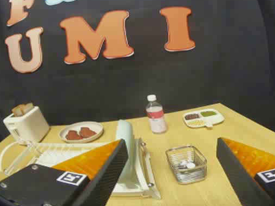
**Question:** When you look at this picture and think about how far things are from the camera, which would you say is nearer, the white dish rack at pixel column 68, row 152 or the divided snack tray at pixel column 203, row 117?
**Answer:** The white dish rack

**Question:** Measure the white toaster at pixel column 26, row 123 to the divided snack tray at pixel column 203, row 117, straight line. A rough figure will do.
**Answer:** 73 cm

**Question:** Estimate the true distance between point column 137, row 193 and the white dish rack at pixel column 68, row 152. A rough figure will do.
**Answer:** 33 cm

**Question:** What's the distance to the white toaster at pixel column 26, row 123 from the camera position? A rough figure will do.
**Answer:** 62 cm

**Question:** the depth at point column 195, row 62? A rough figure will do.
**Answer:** 79 cm

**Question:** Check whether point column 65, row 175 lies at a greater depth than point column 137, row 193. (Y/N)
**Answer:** N

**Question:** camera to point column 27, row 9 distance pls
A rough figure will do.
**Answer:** 70 cm

